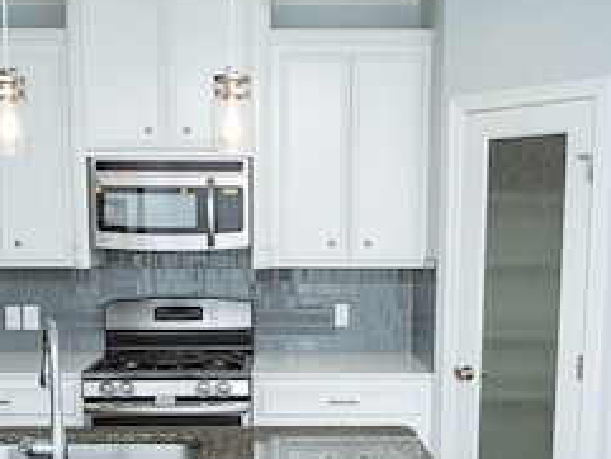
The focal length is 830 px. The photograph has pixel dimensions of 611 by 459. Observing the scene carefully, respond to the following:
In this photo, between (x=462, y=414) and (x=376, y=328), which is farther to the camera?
(x=376, y=328)

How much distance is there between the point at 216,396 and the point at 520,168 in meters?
1.60

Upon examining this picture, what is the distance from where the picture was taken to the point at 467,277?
11.6 ft

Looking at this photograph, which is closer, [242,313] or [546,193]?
[546,193]

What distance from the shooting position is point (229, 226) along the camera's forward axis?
3.84 m

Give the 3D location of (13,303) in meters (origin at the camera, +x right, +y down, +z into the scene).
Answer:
(-1.53, 0.39, 4.27)

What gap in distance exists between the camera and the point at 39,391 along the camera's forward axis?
3708 mm

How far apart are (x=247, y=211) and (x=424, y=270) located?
0.91 m

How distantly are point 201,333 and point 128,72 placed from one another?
1331mm

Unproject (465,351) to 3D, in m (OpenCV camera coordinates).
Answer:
(0.68, 0.53, 3.53)

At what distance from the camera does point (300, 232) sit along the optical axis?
13.1 ft

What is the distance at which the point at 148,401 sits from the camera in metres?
3.59

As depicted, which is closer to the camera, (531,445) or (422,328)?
(531,445)

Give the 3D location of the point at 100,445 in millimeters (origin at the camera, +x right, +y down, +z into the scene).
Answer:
(-599, 629, 2323)

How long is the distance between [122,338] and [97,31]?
149 centimetres

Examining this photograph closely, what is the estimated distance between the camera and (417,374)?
3.72 m

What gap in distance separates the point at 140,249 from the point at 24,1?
4.49 feet

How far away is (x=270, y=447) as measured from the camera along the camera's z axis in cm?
223

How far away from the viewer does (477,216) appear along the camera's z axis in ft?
11.5

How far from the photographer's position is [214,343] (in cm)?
424

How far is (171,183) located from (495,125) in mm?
1442
